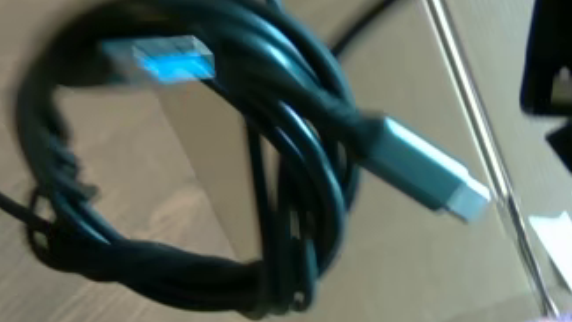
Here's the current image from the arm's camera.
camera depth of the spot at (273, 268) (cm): 13.8
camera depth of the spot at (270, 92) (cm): 12.4
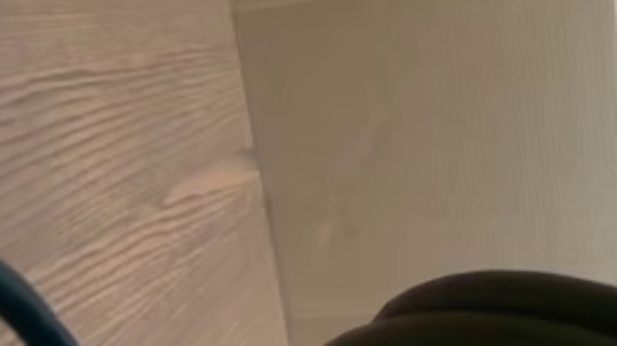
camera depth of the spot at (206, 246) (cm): 75.4
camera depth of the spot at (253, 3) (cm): 87.9
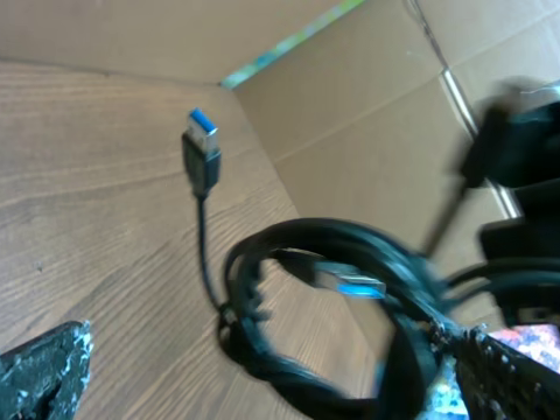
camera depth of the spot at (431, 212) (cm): 87.4
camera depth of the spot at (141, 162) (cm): 52.3
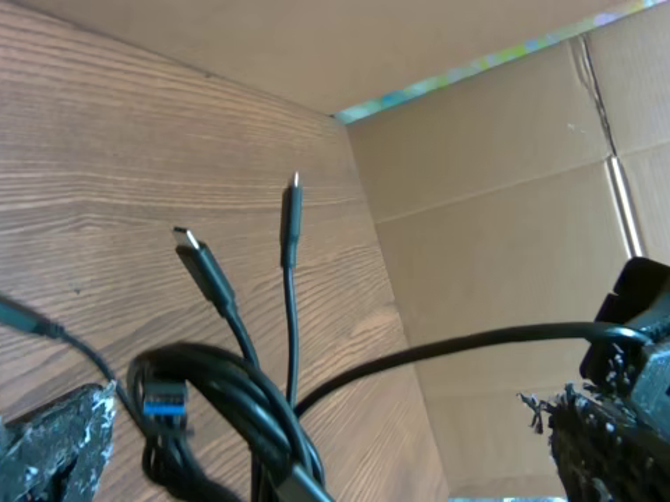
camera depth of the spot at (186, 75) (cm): 49.8
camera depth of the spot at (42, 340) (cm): 29.2
